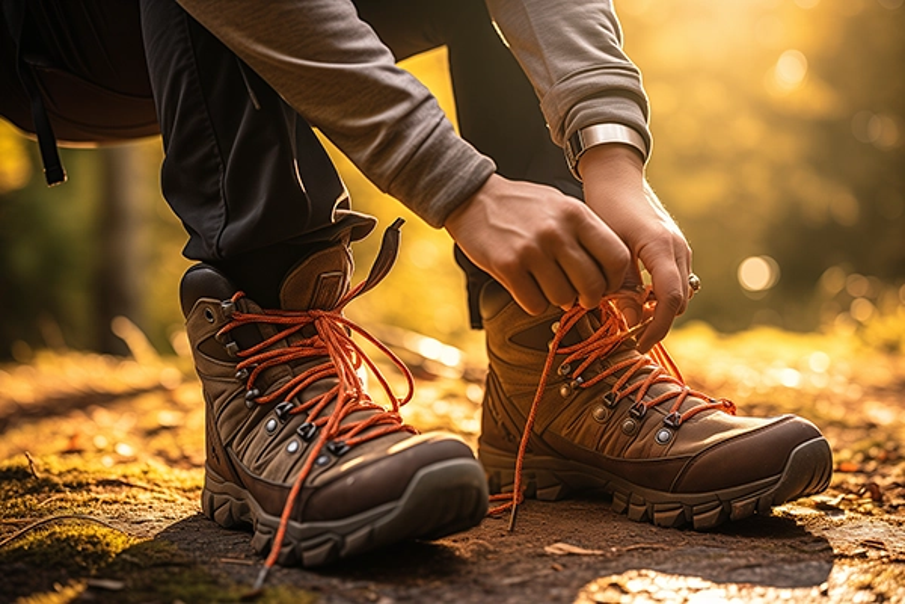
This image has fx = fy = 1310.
Query: I'd like the real length of the boot toe cap at (748, 456), please.
(A) 9.2in
(B) 4.9in
(C) 2.7in
Result: B
Query: How long is it, the hiking boot at (626, 423)?
(A) 12.0in
(B) 30.5in
(C) 48.6in
(D) 19.2in
Result: A
Query: Tell me how wide the wristwatch at (601, 139) is.
(A) 1.2in
(B) 0.6in
(C) 2.5in
Result: C
Query: Can the hand, opened 11in, get around the hiking boot at (626, 423)?
(A) No
(B) Yes
Result: B
